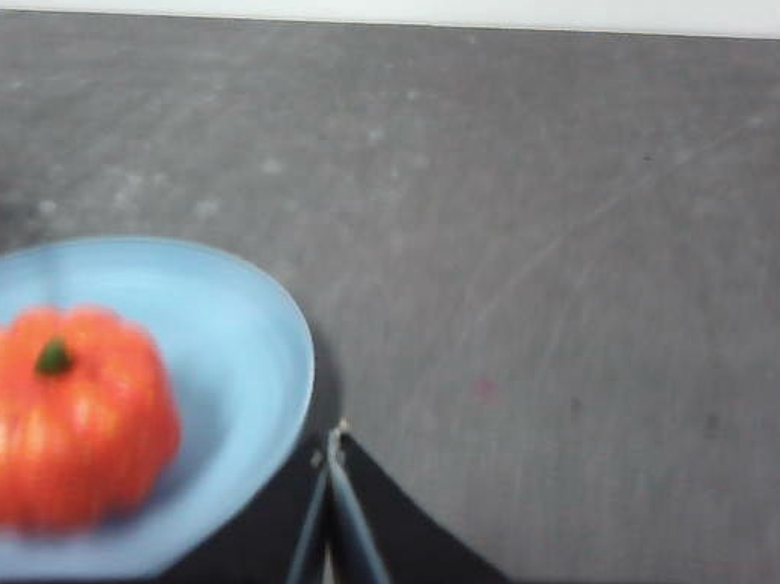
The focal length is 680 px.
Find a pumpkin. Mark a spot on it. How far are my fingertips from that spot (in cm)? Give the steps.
Where the fingertips would meet: pixel (329, 449), depth ≈ 13.4 cm
Pumpkin: pixel (54, 426), depth ≈ 20.7 cm
Forward = object depth - fingertip depth = 20.7 - 13.4 = 7.3 cm
Right of the fingertips ≈ -8.3 cm
Down from the fingertips ≈ 0.7 cm
Distance = √(forward² + right² + down²) = √(7.3² + (-8.3)² + 0.7²) = 11.1 cm
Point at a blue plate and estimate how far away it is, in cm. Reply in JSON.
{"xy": [229, 328], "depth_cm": 32.0}
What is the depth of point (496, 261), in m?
0.368
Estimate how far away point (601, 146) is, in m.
0.474
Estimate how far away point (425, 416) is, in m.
0.283
